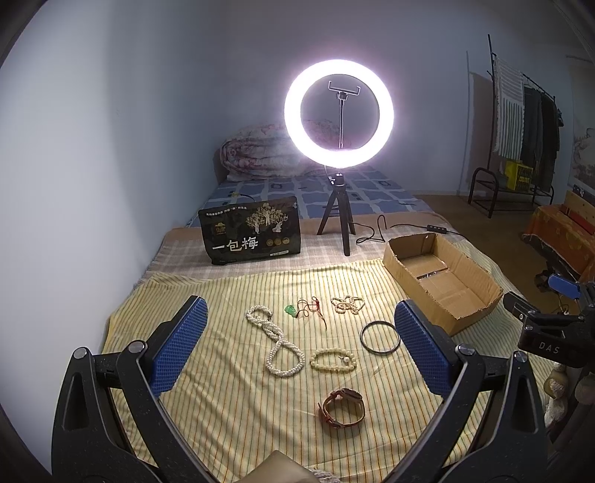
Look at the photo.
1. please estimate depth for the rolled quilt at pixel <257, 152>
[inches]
The camera is 48in from the rolled quilt at pixel <257, 152>.
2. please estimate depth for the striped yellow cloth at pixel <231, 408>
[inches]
The camera is 10in from the striped yellow cloth at pixel <231, 408>.
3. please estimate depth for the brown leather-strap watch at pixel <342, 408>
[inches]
The camera is 10in from the brown leather-strap watch at pixel <342, 408>.
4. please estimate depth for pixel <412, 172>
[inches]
The camera is 73in from pixel <412, 172>.
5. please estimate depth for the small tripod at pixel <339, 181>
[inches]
The camera is 22in from the small tripod at pixel <339, 181>.
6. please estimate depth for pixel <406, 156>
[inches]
The camera is 70in from pixel <406, 156>.
